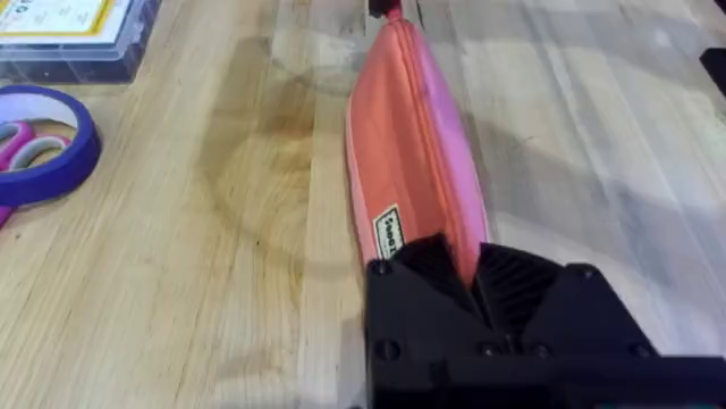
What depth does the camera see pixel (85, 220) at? ~28.7 centimeters.
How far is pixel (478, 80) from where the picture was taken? ~38.3 centimeters.
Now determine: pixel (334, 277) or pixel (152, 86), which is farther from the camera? Pixel (152, 86).
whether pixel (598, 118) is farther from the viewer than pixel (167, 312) Yes.
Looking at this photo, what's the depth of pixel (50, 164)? ~27.9 centimeters.
